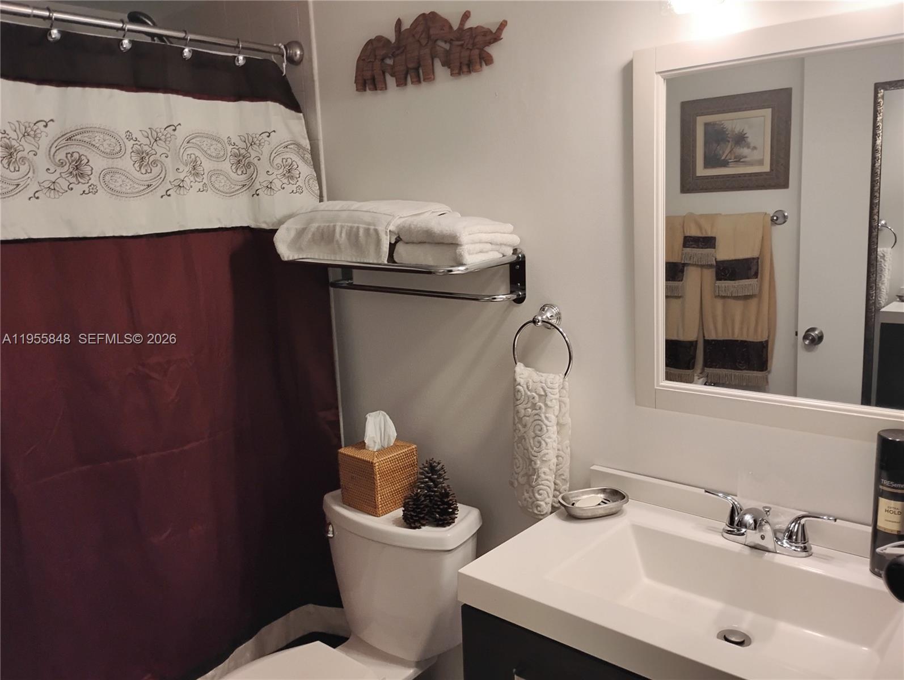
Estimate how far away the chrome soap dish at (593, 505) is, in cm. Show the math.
Edge pixels: (561, 507), (628, 497)
Actual span ~ 14.2 cm
Span in pixels = sqrt((628 - 561)**2 + (507 - 497)**2) = 68 px
Focal length ~ 730 px
Distance from the camera = focal length * actual span / span in pixels = 730 * 14.2 / 68 = 152.4 cm
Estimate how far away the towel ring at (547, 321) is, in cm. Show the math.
Edge pixels: (544, 304), (566, 378)
Actual span ~ 17.3 cm
Span in pixels = sqrt((566 - 544)**2 + (378 - 304)**2) = 77 px
Distance from the camera = focal length * actual span / span in pixels = 730 * 17.3 / 77 = 164.0 cm
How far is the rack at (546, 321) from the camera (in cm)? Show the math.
Edge pixels: (545, 304), (566, 378)
Actual span ~ 17.3 cm
Span in pixels = sqrt((566 - 545)**2 + (378 - 304)**2) = 77 px
Distance from the camera = focal length * actual span / span in pixels = 730 * 17.3 / 77 = 164.0 cm
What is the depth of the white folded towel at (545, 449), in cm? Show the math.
Edge pixels: (542, 371), (540, 517)
Actual span ~ 33.2 cm
Span in pixels = sqrt((542 - 540)**2 + (517 - 371)**2) = 146 px
Distance from the camera = focal length * actual span / span in pixels = 730 * 33.2 / 146 = 166.0 cm
